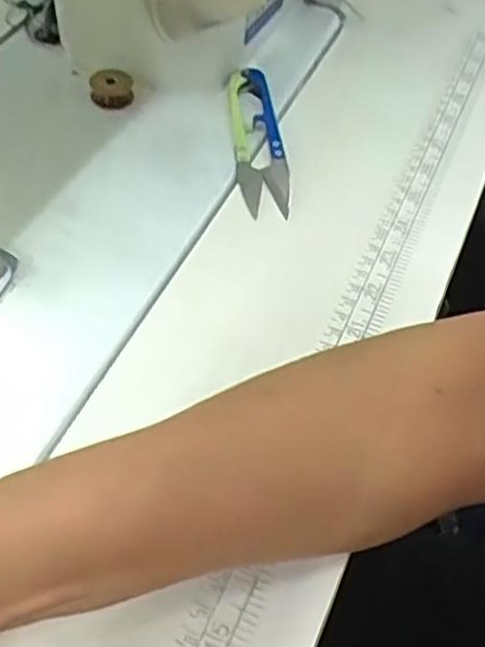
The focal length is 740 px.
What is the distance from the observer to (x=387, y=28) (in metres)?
0.49

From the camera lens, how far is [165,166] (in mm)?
404

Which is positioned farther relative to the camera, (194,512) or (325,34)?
(325,34)

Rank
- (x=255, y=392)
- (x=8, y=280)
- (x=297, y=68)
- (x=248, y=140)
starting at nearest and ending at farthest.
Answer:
(x=255, y=392) → (x=8, y=280) → (x=248, y=140) → (x=297, y=68)

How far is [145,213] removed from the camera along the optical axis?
38.2 cm

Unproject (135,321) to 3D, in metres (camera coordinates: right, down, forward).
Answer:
(-0.049, 0.000, 0.347)

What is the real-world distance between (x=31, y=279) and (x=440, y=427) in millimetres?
203

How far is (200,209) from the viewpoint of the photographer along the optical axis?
392 millimetres

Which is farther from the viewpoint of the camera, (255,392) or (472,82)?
(472,82)

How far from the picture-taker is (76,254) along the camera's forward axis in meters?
0.36

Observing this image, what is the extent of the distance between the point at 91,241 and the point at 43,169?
55mm

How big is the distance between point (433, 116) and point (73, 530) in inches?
13.49

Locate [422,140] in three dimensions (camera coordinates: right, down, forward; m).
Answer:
(0.103, -0.104, 0.439)

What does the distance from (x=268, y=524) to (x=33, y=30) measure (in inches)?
14.77

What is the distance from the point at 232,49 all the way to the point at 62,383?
0.778ft

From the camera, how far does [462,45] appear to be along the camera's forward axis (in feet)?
1.65

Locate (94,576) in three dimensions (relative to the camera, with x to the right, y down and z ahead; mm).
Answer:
(-43, 73, 209)

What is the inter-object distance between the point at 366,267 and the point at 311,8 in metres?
0.24

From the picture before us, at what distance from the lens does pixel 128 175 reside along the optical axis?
0.40 meters

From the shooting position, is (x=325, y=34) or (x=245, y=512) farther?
(x=325, y=34)

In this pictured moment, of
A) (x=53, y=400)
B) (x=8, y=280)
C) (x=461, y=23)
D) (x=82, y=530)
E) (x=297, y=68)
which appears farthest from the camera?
(x=461, y=23)

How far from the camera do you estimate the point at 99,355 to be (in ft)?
1.07

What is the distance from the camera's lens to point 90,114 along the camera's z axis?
1.413 feet
